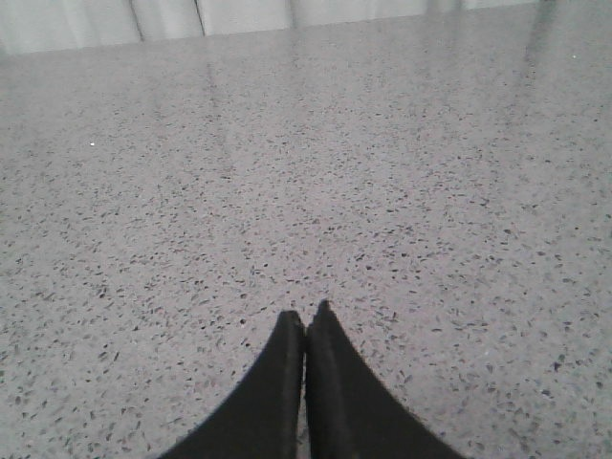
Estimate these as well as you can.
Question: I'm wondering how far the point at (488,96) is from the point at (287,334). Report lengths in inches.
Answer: The direct distance between the point at (287,334) and the point at (488,96) works out to 11.8 inches.

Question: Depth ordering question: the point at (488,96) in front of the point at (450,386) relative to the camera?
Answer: No

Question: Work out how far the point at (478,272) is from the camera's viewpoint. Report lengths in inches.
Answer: The distance from the camera to the point at (478,272) is 7.6 inches.

